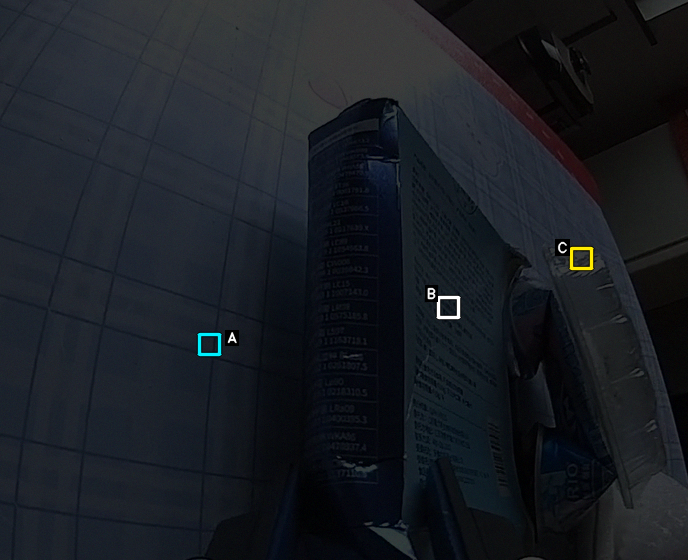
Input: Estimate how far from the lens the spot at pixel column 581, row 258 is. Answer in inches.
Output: Approximately 7.1 inches
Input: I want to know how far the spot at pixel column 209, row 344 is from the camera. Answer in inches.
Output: Approximately 5.6 inches
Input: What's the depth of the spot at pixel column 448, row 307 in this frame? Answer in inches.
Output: Approximately 5.6 inches
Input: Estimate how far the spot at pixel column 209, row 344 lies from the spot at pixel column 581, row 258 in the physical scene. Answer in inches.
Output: Approximately 5.4 inches
